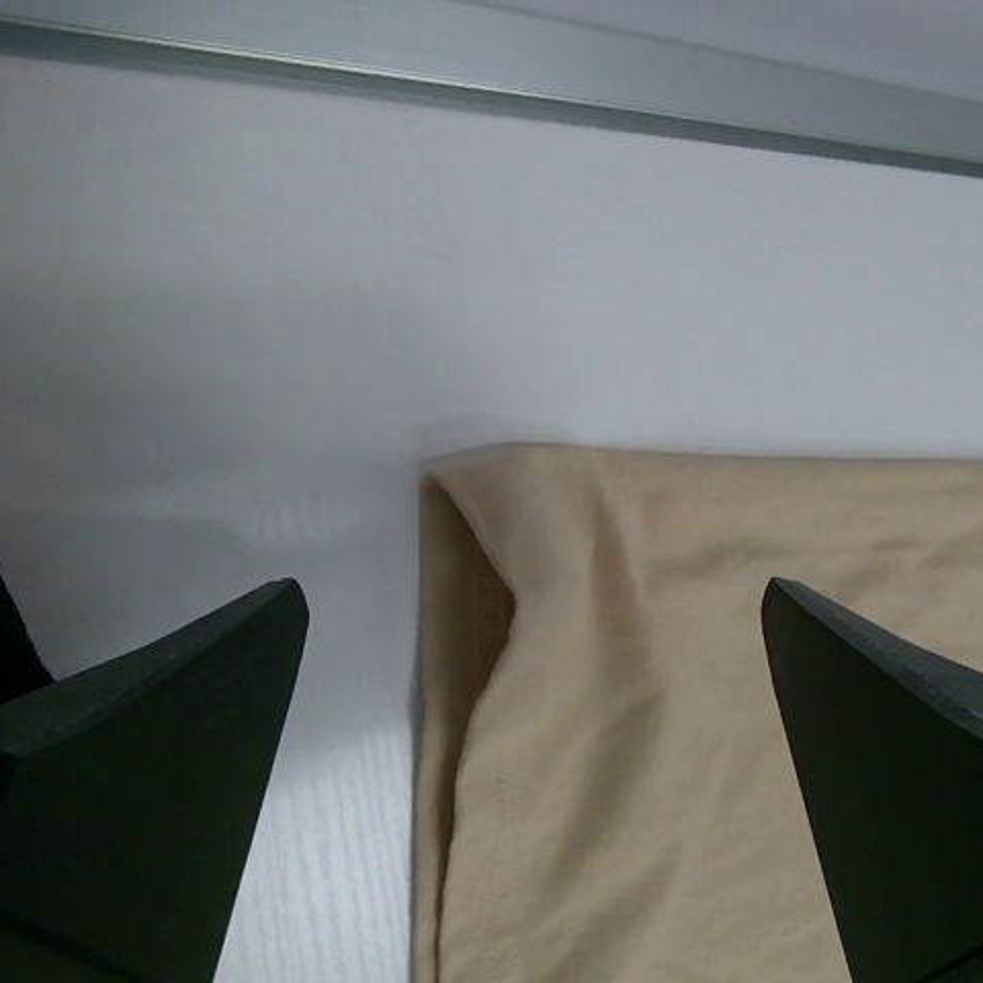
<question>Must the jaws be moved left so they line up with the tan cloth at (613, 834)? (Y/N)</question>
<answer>N.</answer>
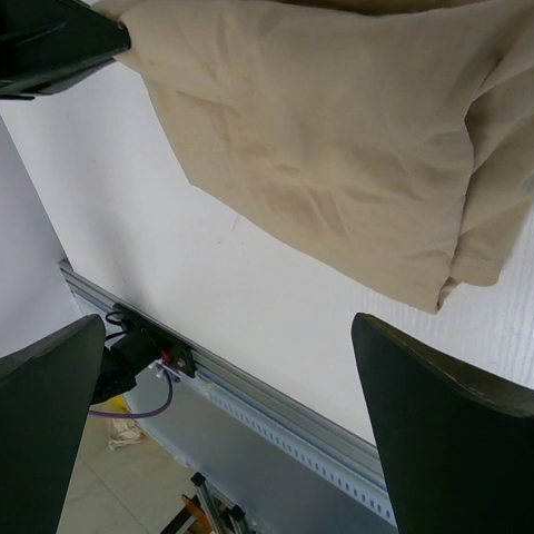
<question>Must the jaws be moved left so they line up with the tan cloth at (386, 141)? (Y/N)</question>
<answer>N.</answer>
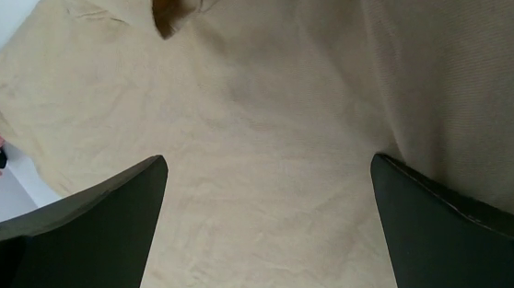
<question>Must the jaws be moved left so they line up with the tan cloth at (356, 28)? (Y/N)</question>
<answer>N.</answer>
